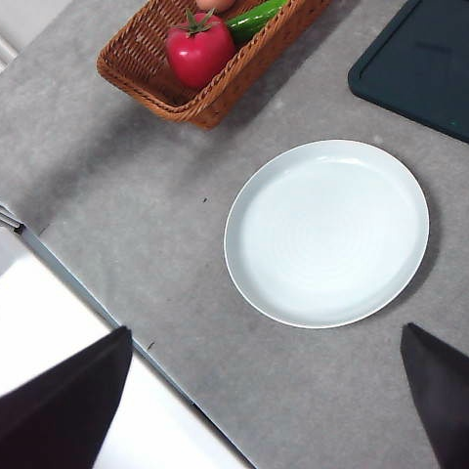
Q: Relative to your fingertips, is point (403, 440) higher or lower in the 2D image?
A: Lower.
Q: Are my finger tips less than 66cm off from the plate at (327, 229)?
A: Yes.
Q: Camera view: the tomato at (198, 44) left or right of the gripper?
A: Left.
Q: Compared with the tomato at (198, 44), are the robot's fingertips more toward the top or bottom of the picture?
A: Bottom.
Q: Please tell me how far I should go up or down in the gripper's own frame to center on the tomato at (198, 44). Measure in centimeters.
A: Up 8.9cm.
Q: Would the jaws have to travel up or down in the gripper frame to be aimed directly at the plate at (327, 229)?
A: Down.
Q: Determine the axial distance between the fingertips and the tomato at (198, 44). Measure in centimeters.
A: Roughly 39.2cm.
